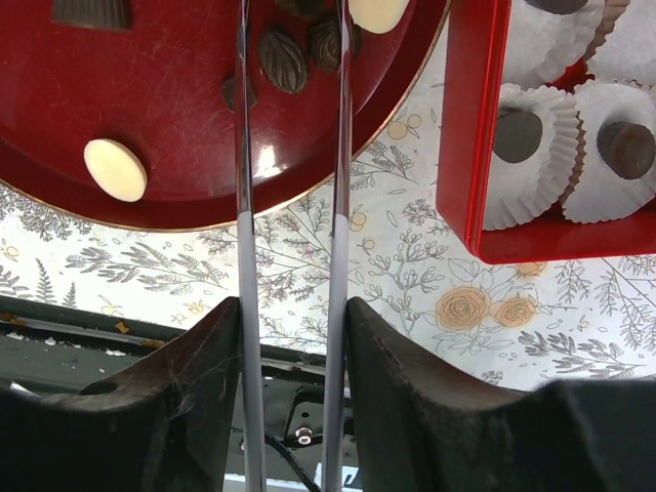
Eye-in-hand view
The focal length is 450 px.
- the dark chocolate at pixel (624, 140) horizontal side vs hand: right
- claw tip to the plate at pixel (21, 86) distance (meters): 0.21
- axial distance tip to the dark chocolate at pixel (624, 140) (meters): 0.13
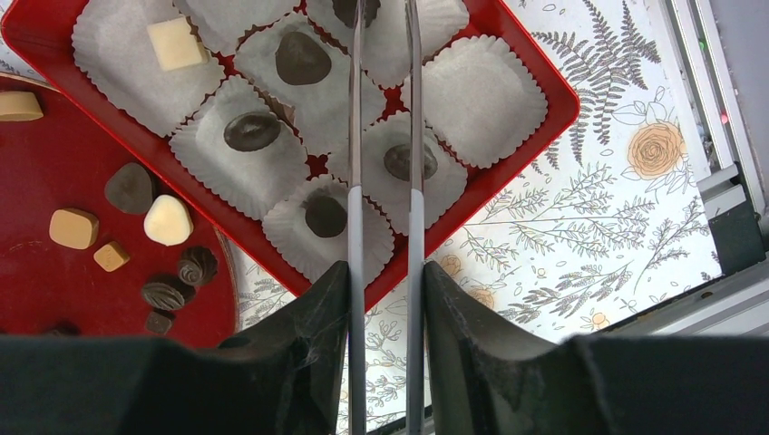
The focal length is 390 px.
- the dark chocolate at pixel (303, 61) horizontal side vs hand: left
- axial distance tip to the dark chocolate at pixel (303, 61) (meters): 0.15
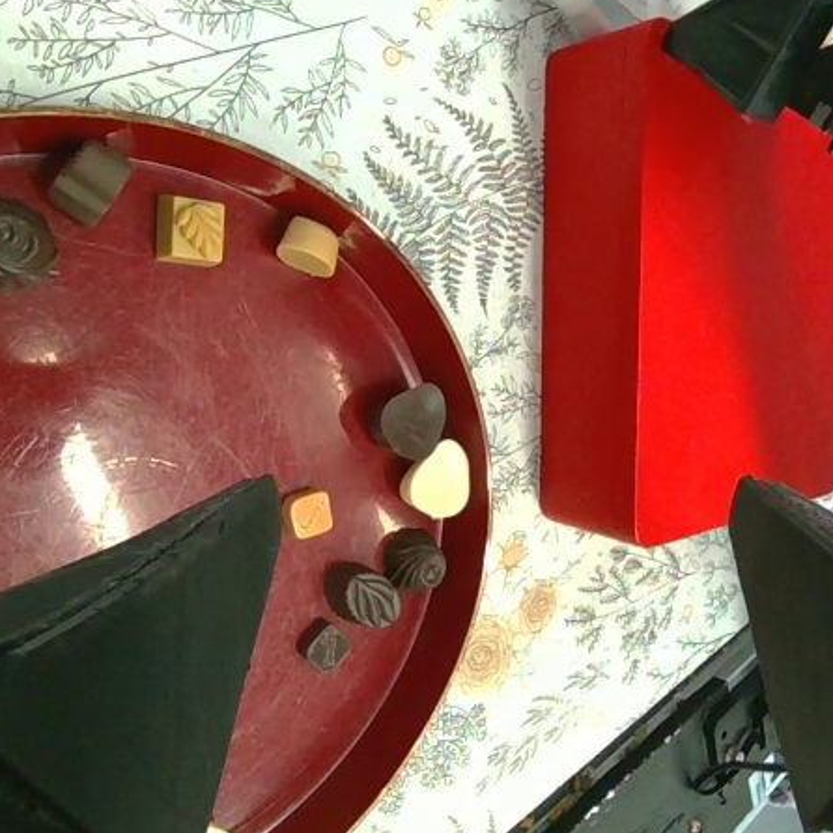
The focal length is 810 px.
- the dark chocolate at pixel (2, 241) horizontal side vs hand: left
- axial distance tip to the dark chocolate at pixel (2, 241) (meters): 0.11
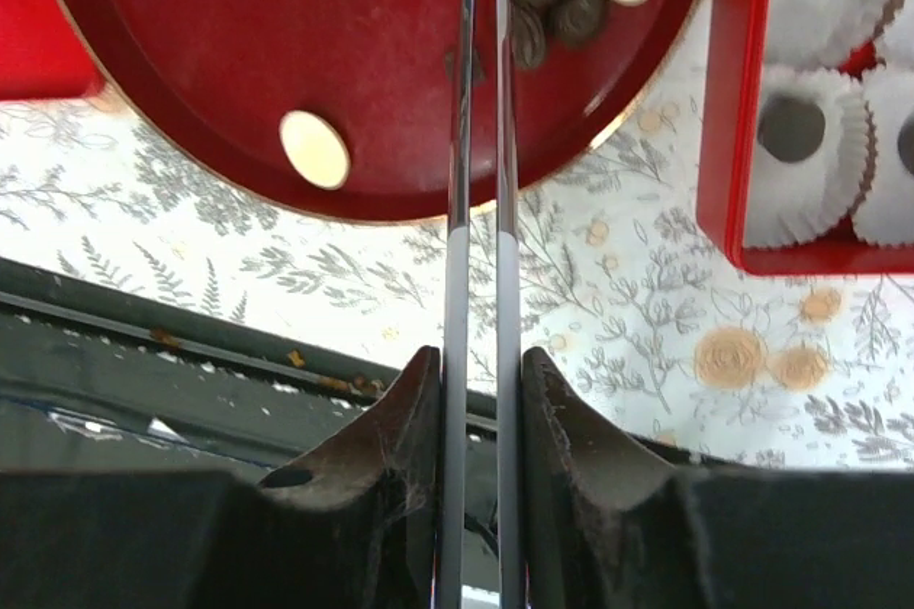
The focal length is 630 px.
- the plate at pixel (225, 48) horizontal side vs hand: left
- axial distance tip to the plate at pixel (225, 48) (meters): 0.20
